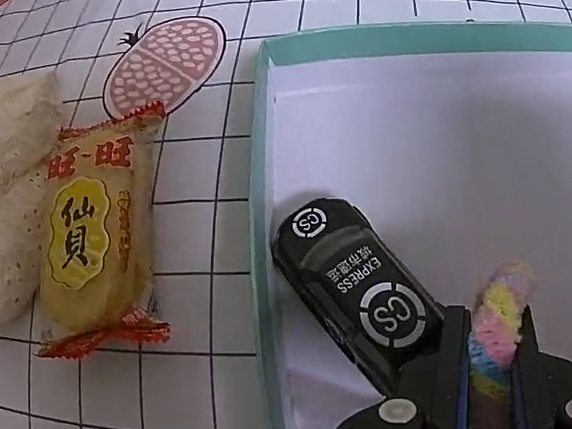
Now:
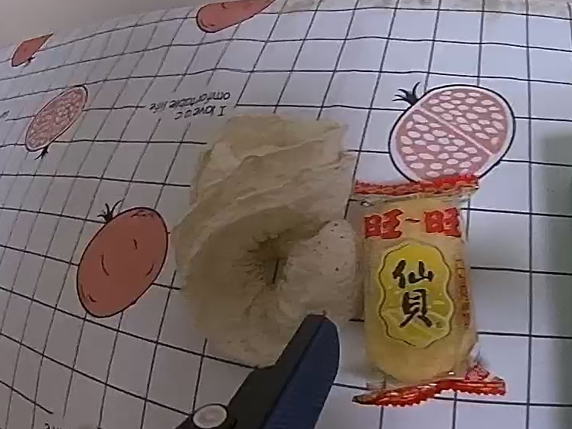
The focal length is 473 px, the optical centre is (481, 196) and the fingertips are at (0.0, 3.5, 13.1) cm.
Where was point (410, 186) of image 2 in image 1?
[104, 124]
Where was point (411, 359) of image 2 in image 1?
[71, 303]
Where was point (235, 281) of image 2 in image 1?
out of view
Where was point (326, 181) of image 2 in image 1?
[19, 129]
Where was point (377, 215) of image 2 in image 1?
[58, 155]
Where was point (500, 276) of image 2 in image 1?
[185, 209]
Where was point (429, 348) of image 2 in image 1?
[85, 288]
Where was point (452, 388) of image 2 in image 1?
[120, 337]
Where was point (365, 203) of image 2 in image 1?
[60, 147]
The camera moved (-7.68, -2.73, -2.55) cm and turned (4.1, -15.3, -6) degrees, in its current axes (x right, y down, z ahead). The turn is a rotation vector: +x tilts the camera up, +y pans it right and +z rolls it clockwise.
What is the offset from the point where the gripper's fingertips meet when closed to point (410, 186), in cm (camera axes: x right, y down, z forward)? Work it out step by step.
In image 1: (104, 124)
Lens distortion: too large to triangulate
Estimated depth ~ 21.1 cm
Right of the camera = (x - centre x) * depth / focal length = (410 - 481) * 21.1 / 473 = -3.2 cm
Down from the camera = (y - centre y) * depth / focal length = (186 - 196) * 21.1 / 473 = -0.4 cm
From the fingertips = (right, down, depth) - fingertips = (-3.2, -0.4, 21.1) - (0.0, 3.5, 13.1) = (-3.2, -3.9, 8.0) cm
If I closed now, would that point be between the fingertips? no
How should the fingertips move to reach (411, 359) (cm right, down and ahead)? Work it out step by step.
In image 1: (71, 303)
Lens distortion: too large to triangulate
Estimated depth ~ 15.9 cm
Right of the camera ~ -2.5 cm
Down from the camera ~ 5.8 cm
From the fingertips = (right, down, depth) - fingertips = (-2.5, 5.8, 15.9) - (0.0, 3.5, 13.1) = (-2.5, 2.3, 2.8) cm
If I closed now, would that point be between the fingertips? no
